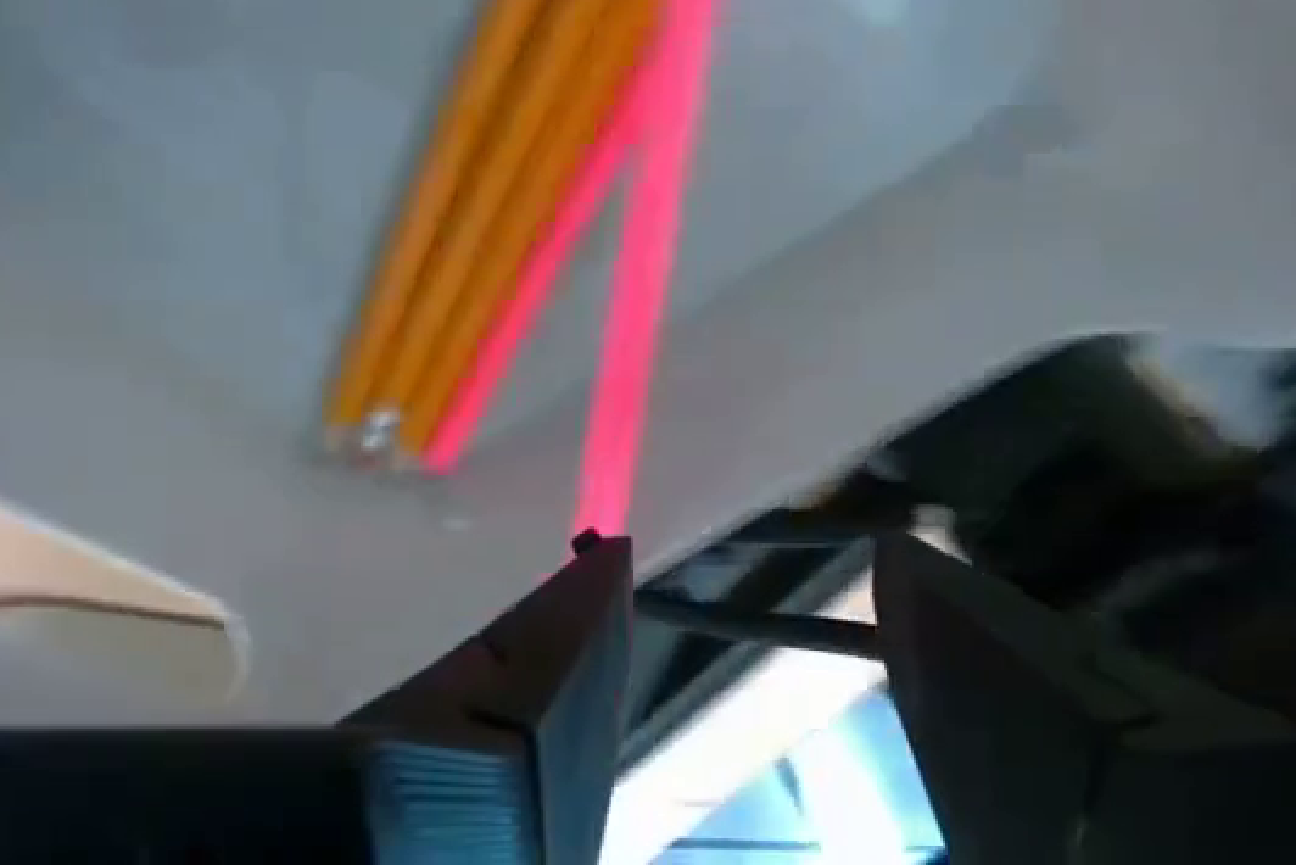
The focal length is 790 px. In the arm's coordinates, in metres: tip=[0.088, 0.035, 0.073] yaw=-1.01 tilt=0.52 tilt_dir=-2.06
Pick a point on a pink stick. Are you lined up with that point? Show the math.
Pink stick: at (605, 157)
Going straight down, the gripper lands at: (616, 234)
Offset right in the picture ≈ -0.001 m
Offset up in the picture ≈ 0.017 m
Picture right, in the arm's axes = (cos(yaw), sin(yaw)) = (cos(-1.01), sin(-1.01)) = (0.532, -0.847)
Picture up, in the arm's axes = (-sin(yaw), cos(yaw)) = (0.847, 0.532)
Move = offset right × picture right + offset up × picture up = -0.001 × (0.532, -0.847) + 0.017 × (0.847, 0.532) = (0.014, 0.010) m
Target = tip + move = (0.088, 0.035) + (0.014, 0.010) = (0.102, 0.045) m
Length of the move = √(0.014² + 0.010²) = 0.017 m
Lined up (within 0.02 m)? 0.017 < 0.02, so yes
